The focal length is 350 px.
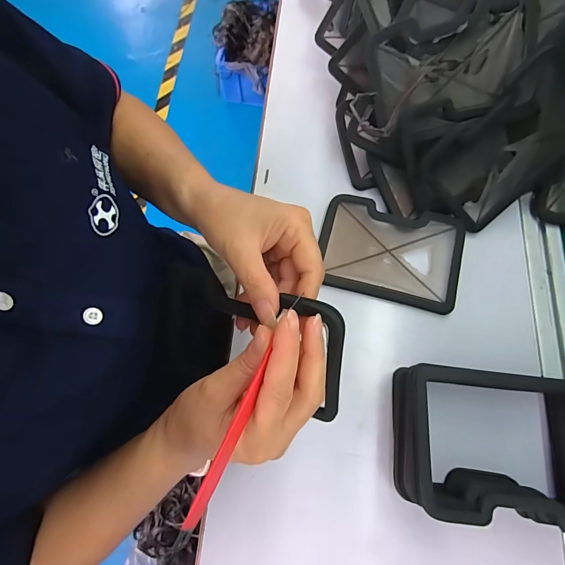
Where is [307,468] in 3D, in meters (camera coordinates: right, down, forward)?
(0.023, 0.170, 0.320)

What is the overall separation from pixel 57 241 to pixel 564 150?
0.46 meters

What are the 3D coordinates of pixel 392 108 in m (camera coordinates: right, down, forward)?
(0.111, -0.175, 0.354)

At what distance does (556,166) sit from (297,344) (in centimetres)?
35.9

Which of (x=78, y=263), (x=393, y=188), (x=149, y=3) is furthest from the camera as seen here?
(x=149, y=3)

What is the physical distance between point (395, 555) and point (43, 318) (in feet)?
1.06

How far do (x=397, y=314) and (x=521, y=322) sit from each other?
0.12 meters

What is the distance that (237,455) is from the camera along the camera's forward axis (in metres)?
0.19

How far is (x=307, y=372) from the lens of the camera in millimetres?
201

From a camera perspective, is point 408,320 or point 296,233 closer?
point 296,233

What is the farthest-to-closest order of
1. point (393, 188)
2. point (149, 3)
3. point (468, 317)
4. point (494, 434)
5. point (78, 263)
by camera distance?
point (149, 3) > point (393, 188) > point (468, 317) > point (494, 434) > point (78, 263)

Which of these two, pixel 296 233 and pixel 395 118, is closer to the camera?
pixel 296 233

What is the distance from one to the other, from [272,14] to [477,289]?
1.56m

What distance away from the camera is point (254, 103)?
1425 mm

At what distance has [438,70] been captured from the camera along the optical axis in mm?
333

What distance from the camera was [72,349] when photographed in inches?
8.89

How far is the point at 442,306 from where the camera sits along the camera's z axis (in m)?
0.35

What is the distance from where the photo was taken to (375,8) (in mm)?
359

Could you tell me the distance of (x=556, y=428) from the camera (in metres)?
0.30

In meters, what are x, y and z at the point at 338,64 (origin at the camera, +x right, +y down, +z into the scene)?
(0.065, -0.252, 0.408)

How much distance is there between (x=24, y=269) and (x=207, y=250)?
13.23 inches

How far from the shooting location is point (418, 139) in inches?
14.02

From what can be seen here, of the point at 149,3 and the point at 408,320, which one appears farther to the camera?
the point at 149,3
